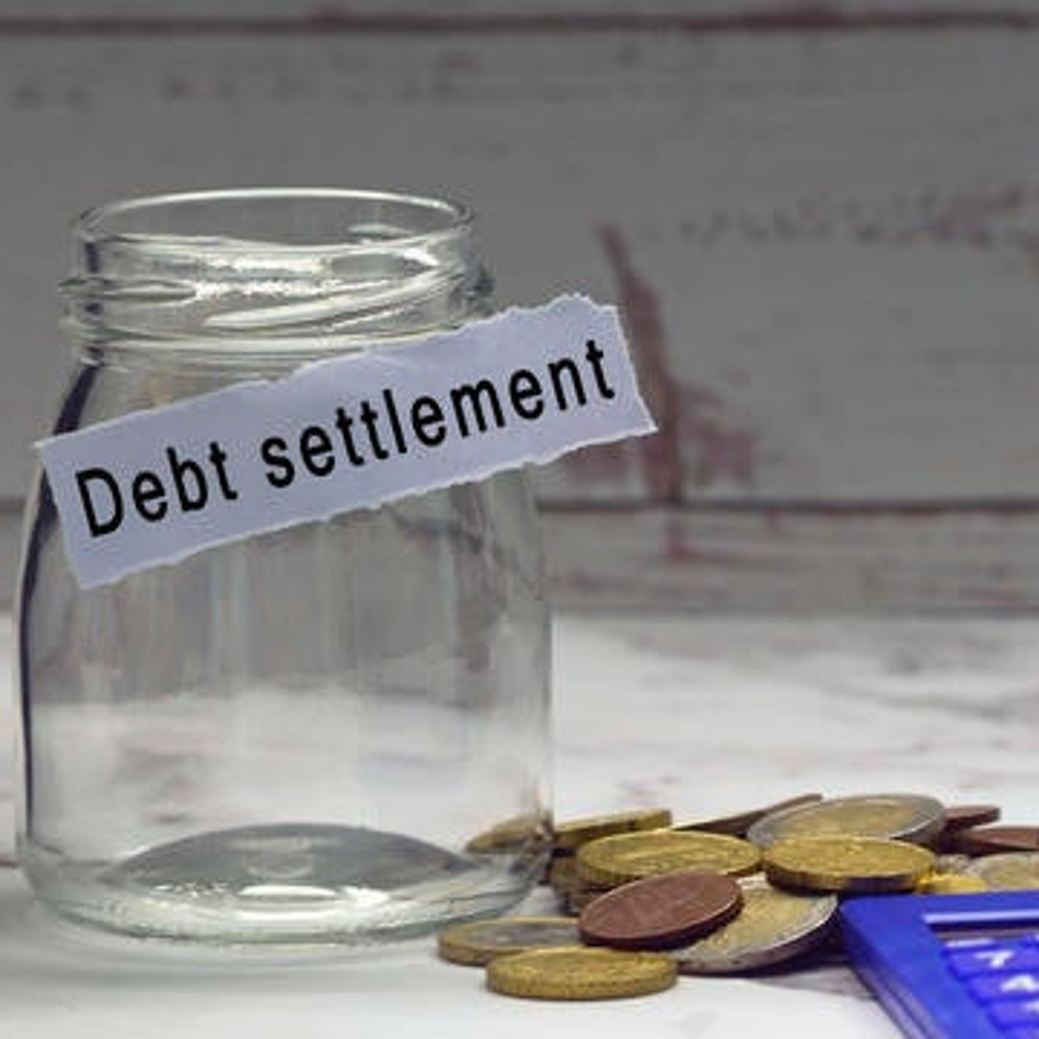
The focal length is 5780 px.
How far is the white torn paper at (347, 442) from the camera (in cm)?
74.3
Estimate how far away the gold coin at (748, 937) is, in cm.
75.1
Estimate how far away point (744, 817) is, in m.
0.804
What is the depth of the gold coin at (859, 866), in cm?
76.6
